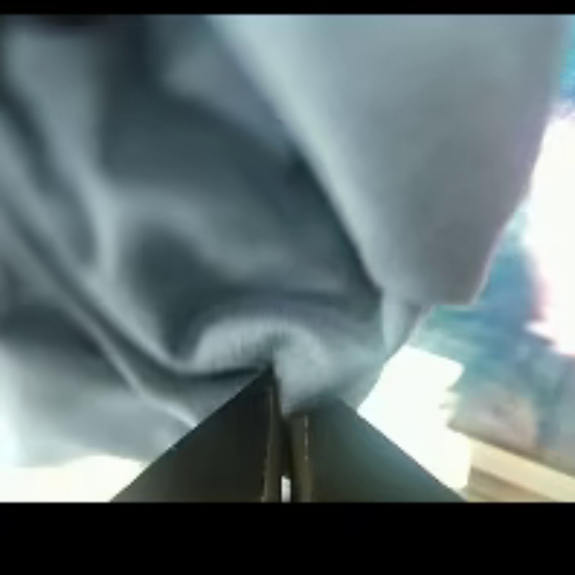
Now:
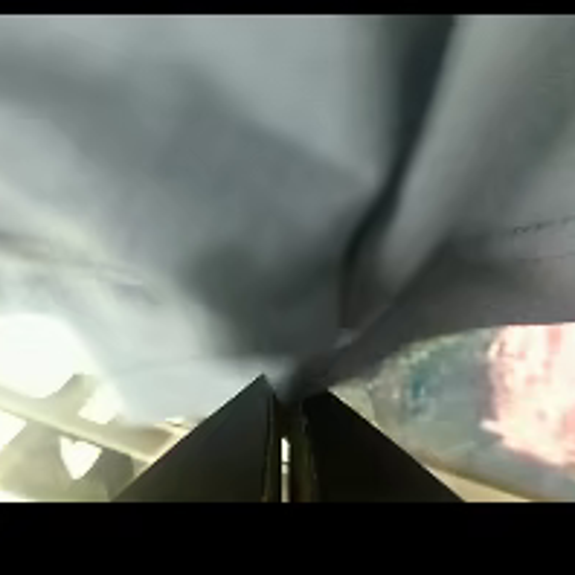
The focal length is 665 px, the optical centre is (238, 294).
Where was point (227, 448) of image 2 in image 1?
on the gripper
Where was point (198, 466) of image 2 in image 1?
on the gripper
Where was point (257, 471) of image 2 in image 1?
on the gripper
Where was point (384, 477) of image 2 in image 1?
on the gripper
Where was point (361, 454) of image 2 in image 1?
on the gripper
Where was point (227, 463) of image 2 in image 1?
on the gripper
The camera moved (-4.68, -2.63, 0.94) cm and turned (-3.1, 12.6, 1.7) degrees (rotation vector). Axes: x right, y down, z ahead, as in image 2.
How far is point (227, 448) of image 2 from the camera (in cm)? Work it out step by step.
Match in image 1: it moves with the camera, so can't triangulate
Depth by eye ≈ 11.6 cm
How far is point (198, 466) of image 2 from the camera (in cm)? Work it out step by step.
Match in image 1: it moves with the camera, so can't triangulate
Depth by eye ≈ 10.9 cm
